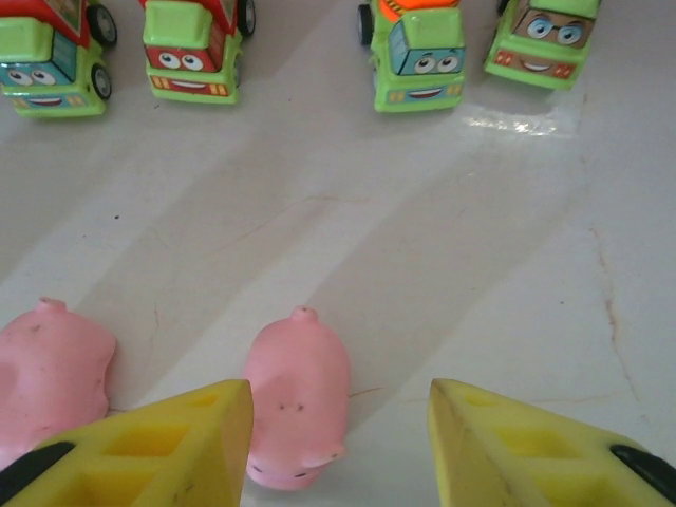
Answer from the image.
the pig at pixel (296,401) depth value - 0.105 metres
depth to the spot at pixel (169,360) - 0.133 metres
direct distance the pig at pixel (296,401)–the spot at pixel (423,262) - 0.060 metres
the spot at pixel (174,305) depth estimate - 0.136 metres
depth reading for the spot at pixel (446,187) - 0.140 metres
